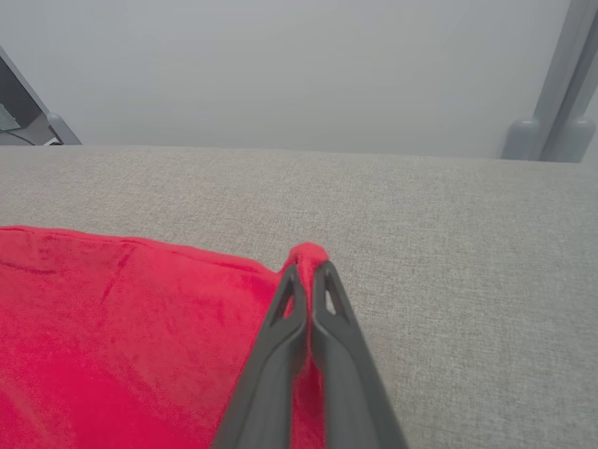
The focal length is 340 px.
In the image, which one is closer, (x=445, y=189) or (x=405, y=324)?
(x=405, y=324)

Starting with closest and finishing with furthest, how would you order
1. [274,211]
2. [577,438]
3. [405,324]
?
[577,438]
[405,324]
[274,211]

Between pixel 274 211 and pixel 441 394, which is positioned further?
pixel 274 211

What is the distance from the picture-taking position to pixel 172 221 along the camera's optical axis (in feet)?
0.911

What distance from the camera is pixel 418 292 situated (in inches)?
7.58

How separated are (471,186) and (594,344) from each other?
0.131m

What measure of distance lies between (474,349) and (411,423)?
0.050 metres

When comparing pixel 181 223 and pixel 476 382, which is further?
pixel 181 223

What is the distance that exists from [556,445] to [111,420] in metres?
0.196

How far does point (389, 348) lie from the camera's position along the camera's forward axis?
0.171 meters

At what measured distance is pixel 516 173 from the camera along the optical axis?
0.834 feet

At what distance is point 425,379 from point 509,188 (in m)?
0.160

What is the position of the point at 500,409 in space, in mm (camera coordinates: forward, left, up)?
(143, -88, -81)

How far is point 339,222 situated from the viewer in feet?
0.822

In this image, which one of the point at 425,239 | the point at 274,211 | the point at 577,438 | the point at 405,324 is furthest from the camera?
the point at 274,211

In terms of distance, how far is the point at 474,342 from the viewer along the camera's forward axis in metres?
0.166

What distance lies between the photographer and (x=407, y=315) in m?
0.183

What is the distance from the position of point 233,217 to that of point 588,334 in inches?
9.17

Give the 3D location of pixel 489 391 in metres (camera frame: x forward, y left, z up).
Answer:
(0.149, -0.086, -0.076)

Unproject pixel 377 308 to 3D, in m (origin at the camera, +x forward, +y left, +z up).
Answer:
(0.190, -0.044, -0.047)

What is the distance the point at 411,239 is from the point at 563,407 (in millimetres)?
117

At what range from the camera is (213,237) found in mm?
257

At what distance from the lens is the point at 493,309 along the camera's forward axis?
177 millimetres
